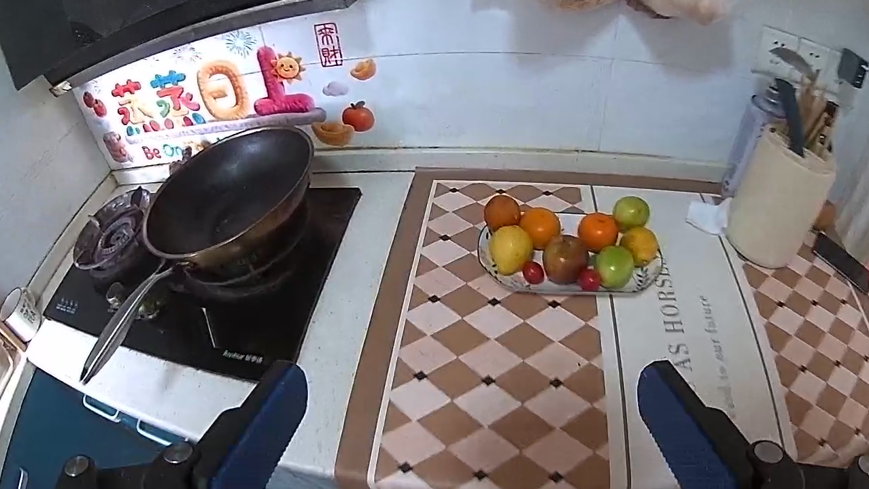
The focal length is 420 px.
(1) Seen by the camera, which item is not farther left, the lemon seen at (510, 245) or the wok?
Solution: the lemon
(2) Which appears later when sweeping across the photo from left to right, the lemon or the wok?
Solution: the lemon
